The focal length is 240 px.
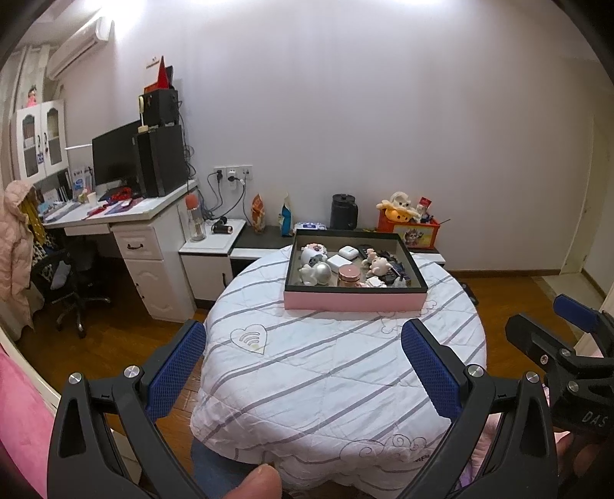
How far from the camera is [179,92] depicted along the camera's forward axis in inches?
41.84

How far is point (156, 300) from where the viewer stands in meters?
1.182

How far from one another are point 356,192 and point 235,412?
1310 millimetres

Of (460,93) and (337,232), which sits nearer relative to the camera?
(337,232)

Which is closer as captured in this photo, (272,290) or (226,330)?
(226,330)

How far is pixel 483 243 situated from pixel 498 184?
0.502 metres

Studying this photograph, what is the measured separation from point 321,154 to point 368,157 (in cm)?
27.3

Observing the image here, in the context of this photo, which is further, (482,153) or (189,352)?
(482,153)

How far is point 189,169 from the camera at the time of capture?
4.351 ft

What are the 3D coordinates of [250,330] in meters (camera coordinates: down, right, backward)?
(0.139, -0.091, -0.400)

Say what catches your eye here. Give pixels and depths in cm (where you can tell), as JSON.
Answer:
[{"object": "pink-walled tray", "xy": [355, 301], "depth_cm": 43.1}, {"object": "white earbud case", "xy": [349, 251], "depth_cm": 58.8}, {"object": "pink round tin", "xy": [349, 274], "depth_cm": 45.7}, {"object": "white striped cloth", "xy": [337, 357], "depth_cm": 35.5}, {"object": "white desk", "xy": [126, 226], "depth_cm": 92.4}, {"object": "office chair", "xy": [69, 284]}]

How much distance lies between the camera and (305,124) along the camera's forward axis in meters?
1.180

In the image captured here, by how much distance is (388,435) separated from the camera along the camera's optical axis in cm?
23.0

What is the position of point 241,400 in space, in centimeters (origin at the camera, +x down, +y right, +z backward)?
(21.8, -8.8, -29.0)

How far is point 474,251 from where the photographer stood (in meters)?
1.517

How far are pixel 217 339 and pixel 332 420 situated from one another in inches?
9.37

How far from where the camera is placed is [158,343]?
44.73 inches

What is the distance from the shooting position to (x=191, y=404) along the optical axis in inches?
33.25
